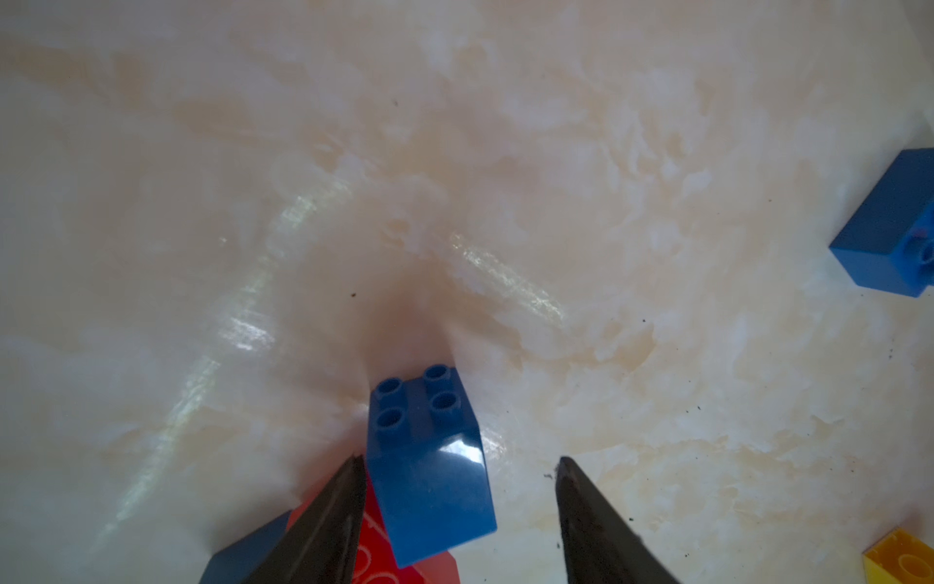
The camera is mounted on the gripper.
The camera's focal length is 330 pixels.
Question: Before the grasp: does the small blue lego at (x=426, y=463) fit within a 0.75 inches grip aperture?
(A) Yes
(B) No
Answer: B

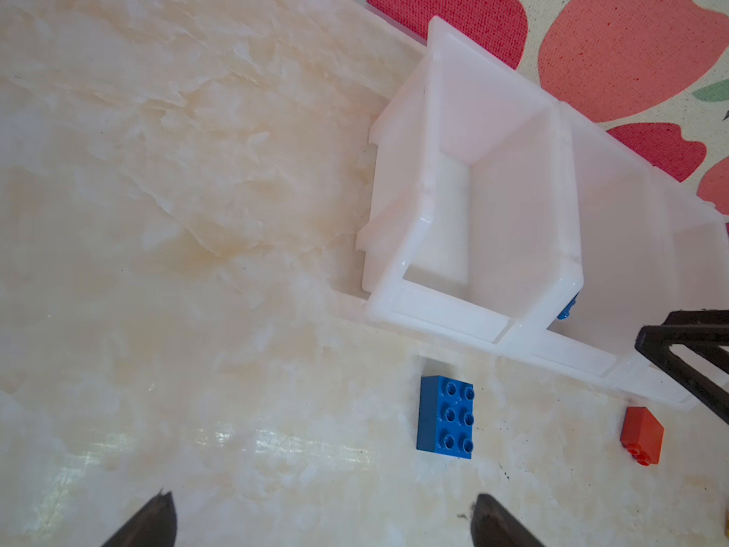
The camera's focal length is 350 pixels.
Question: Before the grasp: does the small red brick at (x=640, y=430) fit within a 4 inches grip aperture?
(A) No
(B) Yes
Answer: B

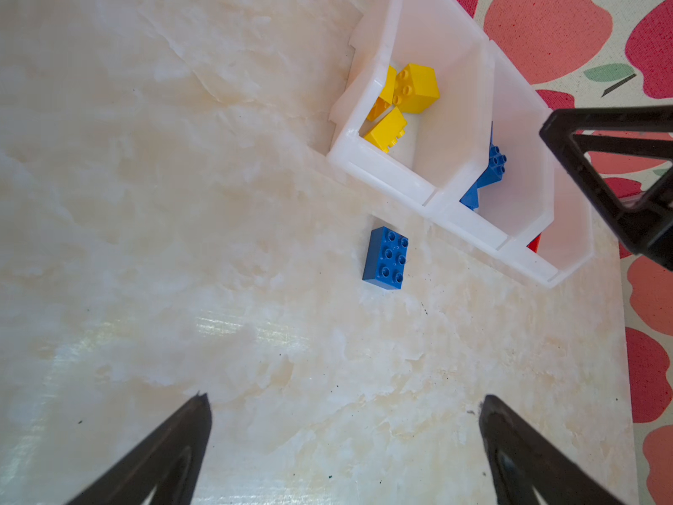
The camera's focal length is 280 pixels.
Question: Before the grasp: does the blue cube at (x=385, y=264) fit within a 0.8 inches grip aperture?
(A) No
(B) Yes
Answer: A

